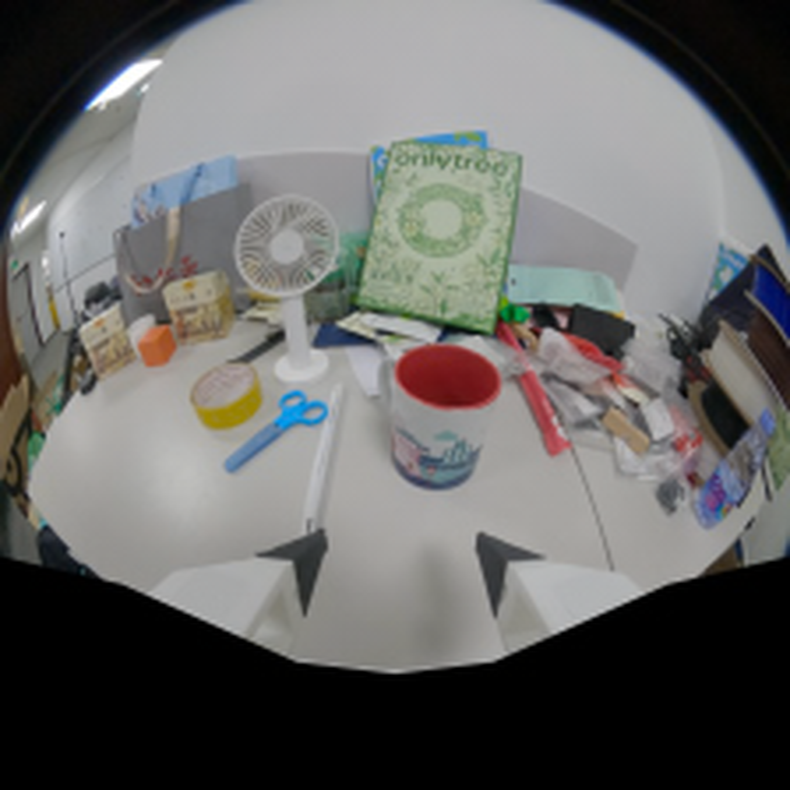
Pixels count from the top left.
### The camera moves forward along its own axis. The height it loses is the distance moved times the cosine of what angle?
50 degrees.

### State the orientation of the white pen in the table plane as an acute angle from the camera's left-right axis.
88 degrees.

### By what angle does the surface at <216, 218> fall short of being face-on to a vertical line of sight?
85 degrees.

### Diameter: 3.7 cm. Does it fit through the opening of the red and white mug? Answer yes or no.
Yes.

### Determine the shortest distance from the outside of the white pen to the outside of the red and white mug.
4.6 cm.

